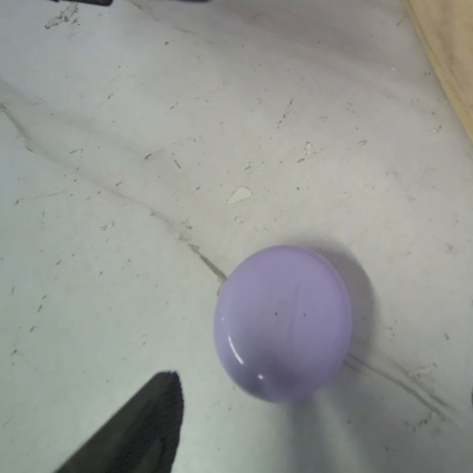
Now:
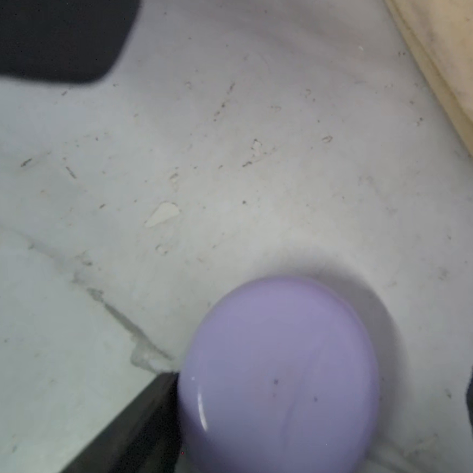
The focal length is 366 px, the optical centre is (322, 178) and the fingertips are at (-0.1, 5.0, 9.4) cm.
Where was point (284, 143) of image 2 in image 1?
[329, 145]
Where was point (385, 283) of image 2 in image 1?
[402, 252]
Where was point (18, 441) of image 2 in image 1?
[146, 339]
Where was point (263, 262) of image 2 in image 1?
[309, 232]
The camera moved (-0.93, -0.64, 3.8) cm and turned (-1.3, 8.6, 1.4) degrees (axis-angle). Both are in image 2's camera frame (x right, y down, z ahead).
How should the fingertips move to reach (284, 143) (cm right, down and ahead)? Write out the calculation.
In image 1: (329, 145)
Lens distortion: small
Corrected for the turn = (329, 145) rotated by (1.3, -8.6, -1.4) degrees = (273, 137)
Parallax in x = 273 - 284 = -11 px
Pixels from centre = 273 - 322 = -49 px
Depth = (focal length × move right - pixels from centre × move ahead) / parallax = (366 × (-0.93) - (-49) × 3.8) / (-11) = (-340.38 - (-186.2)) / (-11) = -154.18 / (-11) = 14.0 cm
Right of the camera = (x - centre x) × depth / focal length = (284 - 322) × 14.0 / 366 = -1.5 cm
Down from the camera = (y - centre y) × depth / focal length = (143 - 178) × 14.0 / 366 = -1.3 cm
Offset = (right, down, depth) - fingertips = (-1.5, -1.3, 14.0) - (-0.1, 5.0, 9.4) = (-1.4, -6.3, 4.6) cm
Is that point where the fingertips would close? no
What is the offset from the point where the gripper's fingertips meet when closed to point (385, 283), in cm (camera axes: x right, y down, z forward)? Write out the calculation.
In image 1: (402, 252)
Lens distortion: small
Corrected for the turn = (402, 252) rotated by (1.3, -8.6, -1.4) degrees = (347, 241)
Parallax in y = 241 - 283 = -42 px
Pixels from centre = 241 - 178 = 63 px
Depth = (focal length × move down - pixels from centre × move ahead) / parallax = (366 × (-0.64) - 63 × 3.8) / (-42) = (-234.24 - 239.4) / (-42) = -473.64 / (-42) = 11.3 cm
Right of the camera ≈ 2.0 cm
Down from the camera ≈ 3.0 cm
Offset = (right, down, depth) - fingertips = (2.0, 3.0, 11.3) - (-0.1, 5.0, 9.4) = (2.1, -2.0, 1.9) cm
Is that point where the fingertips would close? no
